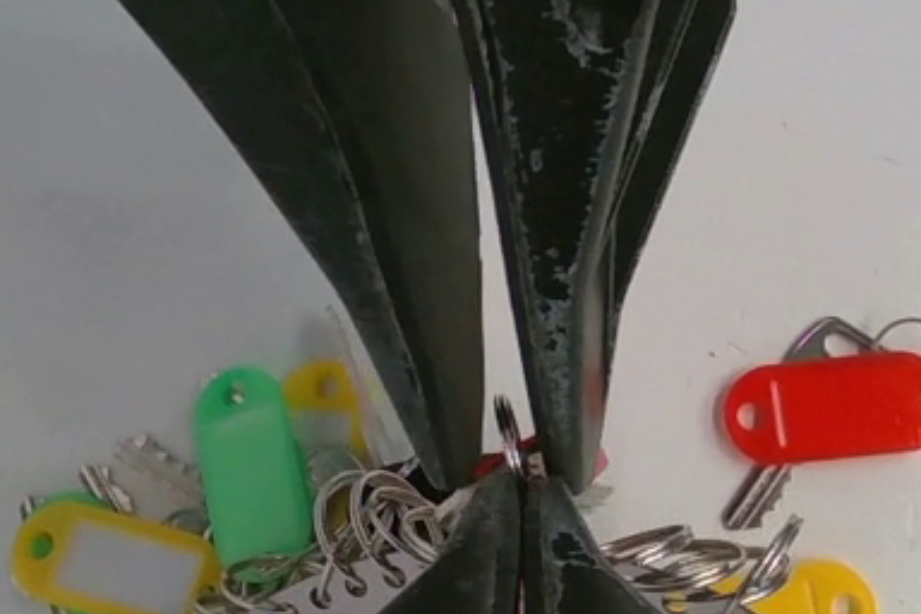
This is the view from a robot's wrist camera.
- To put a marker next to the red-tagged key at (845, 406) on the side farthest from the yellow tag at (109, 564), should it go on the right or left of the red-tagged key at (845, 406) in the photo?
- Right.
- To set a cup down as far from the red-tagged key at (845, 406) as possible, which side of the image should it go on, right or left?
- Left.
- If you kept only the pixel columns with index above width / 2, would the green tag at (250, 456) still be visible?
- No.
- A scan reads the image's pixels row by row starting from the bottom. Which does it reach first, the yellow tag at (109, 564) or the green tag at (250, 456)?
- The yellow tag.
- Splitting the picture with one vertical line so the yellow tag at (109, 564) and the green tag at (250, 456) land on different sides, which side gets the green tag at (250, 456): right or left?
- Right.
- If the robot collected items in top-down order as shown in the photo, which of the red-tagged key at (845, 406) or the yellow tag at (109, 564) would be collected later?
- The yellow tag.
